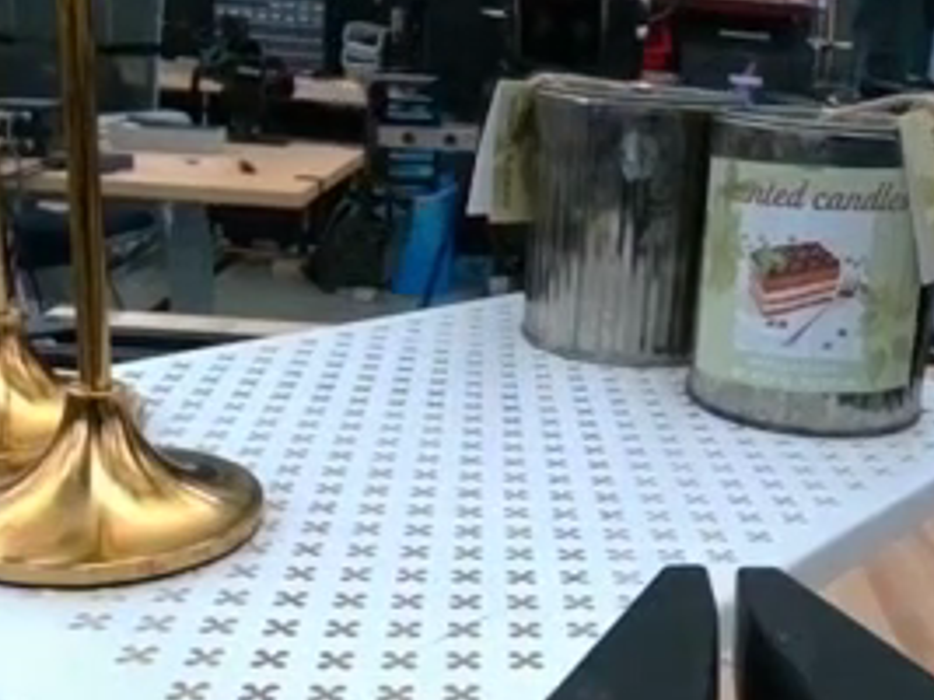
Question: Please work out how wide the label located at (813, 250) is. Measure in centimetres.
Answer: 6.2 centimetres

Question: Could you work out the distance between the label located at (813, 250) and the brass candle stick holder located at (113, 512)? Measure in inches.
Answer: 7.7 inches

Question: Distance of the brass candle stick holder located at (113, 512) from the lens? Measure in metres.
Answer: 0.224 metres

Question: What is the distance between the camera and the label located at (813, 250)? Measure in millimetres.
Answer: 322 millimetres

